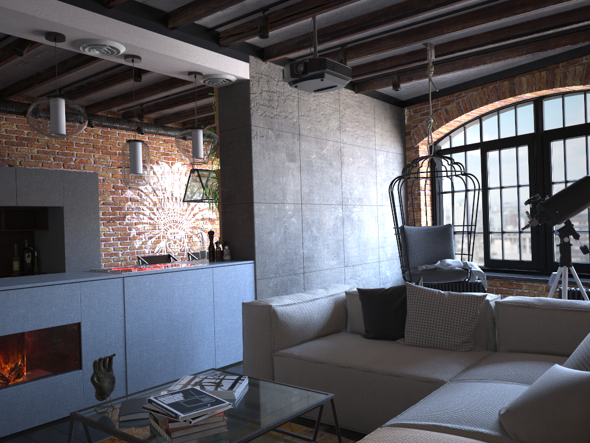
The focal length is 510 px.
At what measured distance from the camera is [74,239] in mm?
5568

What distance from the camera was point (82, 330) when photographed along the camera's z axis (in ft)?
10.5

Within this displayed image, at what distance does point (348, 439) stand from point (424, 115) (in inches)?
186

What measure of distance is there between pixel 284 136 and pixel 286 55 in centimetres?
74

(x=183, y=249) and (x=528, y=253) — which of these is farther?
(x=528, y=253)

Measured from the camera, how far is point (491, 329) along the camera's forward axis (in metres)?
3.07

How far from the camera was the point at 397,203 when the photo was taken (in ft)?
21.4

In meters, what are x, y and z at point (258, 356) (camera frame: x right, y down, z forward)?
(-0.22, 0.82, 3.18)

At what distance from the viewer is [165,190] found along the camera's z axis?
7.39 meters

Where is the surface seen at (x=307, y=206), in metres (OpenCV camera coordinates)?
(0.13, -0.18, 5.03)

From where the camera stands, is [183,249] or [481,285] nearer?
[481,285]

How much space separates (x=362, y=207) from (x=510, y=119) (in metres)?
39.8

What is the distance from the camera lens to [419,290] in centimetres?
309

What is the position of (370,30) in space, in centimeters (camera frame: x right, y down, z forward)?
(58, -149, 393)

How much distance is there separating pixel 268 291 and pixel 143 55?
2.18m

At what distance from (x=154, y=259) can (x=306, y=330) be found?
3.79 m

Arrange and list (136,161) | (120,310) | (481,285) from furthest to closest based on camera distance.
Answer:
(481,285) → (136,161) → (120,310)

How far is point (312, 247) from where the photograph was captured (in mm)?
5078

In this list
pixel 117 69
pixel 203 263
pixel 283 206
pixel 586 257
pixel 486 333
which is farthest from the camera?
pixel 586 257

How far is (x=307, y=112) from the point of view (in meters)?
5.08

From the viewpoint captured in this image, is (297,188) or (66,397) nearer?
(66,397)

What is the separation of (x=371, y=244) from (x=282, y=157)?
181 centimetres

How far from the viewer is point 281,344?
316 cm
